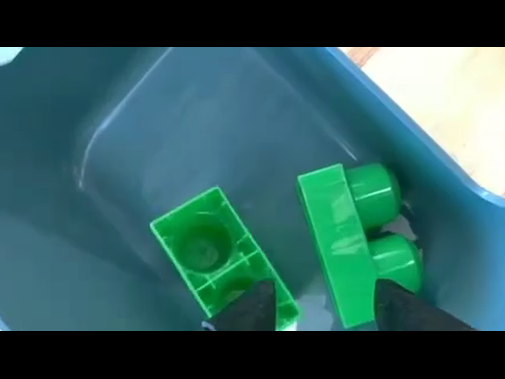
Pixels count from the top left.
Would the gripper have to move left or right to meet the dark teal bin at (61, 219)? left
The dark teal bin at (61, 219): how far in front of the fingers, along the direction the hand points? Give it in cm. 6.7
